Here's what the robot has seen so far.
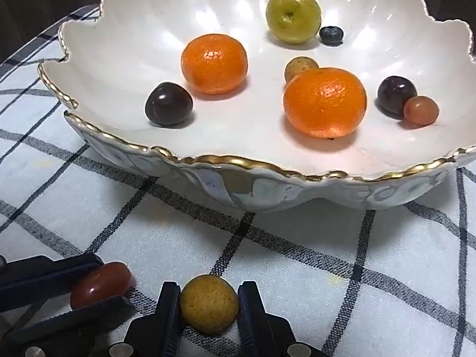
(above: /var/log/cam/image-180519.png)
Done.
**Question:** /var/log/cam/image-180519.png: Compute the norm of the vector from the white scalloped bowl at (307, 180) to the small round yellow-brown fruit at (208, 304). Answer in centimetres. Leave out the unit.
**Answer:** 5.5

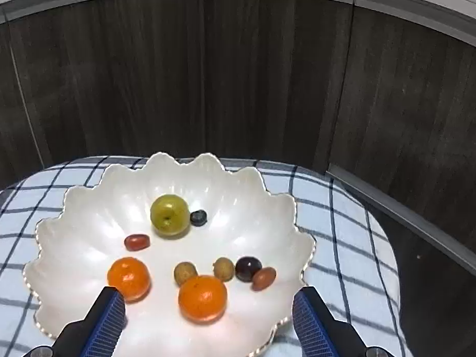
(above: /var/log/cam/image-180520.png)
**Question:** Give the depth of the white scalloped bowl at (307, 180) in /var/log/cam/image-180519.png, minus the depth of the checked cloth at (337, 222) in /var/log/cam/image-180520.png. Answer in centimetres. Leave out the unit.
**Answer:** -30.6

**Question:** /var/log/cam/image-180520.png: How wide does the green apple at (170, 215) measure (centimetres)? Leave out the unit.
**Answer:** 4.7

